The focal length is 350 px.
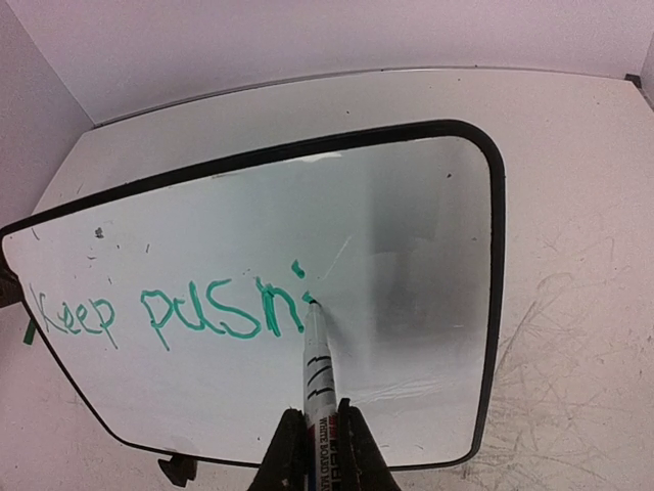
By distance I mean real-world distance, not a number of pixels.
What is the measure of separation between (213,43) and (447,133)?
0.56 m

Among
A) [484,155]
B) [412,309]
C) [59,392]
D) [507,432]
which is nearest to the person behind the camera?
[484,155]

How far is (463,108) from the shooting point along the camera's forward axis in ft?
1.31

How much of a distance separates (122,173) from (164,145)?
0.283 ft

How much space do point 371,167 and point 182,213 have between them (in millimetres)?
80

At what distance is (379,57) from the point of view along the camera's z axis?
0.50 metres

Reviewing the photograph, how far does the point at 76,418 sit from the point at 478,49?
72.7 centimetres

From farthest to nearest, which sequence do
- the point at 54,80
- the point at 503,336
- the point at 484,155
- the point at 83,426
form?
the point at 54,80 > the point at 83,426 > the point at 503,336 > the point at 484,155

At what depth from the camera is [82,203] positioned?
5.82 inches

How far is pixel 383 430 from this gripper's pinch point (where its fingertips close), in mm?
108

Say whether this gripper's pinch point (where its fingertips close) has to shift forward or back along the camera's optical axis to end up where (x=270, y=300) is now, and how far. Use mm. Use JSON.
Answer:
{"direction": "forward", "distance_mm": 59}

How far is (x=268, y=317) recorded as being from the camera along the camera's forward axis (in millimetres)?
157

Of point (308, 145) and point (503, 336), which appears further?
point (503, 336)

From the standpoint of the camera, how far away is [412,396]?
166mm

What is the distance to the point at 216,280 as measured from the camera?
6.00 inches

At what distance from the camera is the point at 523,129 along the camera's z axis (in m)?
0.36

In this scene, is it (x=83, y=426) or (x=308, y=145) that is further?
(x=83, y=426)

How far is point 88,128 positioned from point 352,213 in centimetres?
87.8

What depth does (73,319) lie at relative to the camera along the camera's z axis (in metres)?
0.18

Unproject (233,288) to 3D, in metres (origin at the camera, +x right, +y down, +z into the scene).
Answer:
(-0.038, 0.020, 0.153)

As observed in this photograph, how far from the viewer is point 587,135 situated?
333 millimetres

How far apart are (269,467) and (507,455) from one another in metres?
0.23

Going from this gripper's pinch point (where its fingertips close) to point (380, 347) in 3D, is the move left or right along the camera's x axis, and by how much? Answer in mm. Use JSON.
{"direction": "right", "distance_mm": 26}

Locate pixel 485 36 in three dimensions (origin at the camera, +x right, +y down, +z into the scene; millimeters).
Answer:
(248, -309, 421)

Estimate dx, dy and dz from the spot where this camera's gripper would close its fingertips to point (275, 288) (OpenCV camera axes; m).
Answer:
(-0.021, -0.032, 0.056)

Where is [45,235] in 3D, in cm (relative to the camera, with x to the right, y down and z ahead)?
(-15.6, -0.5, 15.9)

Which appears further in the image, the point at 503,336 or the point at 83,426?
the point at 83,426
